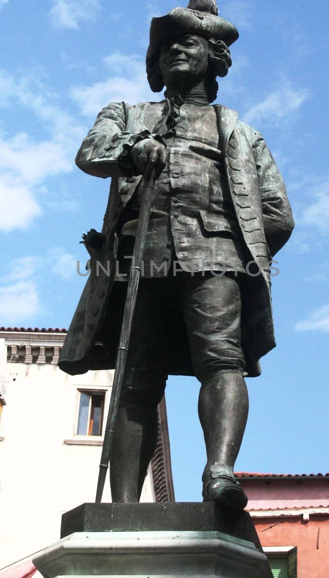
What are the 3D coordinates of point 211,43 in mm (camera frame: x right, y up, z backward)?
(290, 1521, -5856)

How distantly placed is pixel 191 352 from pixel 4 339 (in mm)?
28851

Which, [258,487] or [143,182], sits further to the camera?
[258,487]

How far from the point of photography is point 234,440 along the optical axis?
454 cm

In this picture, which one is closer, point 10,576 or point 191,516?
point 191,516

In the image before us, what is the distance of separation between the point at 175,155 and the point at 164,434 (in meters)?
37.4

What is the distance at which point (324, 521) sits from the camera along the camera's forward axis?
27.1 metres

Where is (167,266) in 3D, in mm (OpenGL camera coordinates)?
(15, 118, -5054)

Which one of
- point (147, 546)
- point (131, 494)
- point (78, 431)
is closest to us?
point (147, 546)

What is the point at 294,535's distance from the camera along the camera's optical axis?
27053 mm

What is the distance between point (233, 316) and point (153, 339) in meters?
0.48

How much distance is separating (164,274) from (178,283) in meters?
0.10

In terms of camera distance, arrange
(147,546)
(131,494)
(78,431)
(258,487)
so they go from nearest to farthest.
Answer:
(147,546)
(131,494)
(258,487)
(78,431)

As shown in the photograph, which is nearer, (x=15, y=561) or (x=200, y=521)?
(x=200, y=521)

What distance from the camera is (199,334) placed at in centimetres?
489

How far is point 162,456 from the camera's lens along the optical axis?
138 ft

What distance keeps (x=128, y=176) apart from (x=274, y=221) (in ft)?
2.90

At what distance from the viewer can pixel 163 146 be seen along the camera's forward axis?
5.08 metres

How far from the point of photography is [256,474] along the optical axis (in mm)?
29159

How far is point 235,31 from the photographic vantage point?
595 centimetres

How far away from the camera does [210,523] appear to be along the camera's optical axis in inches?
161

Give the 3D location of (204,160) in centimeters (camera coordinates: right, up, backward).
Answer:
(23, 74, -545)

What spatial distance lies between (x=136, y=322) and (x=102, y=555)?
1.46 metres
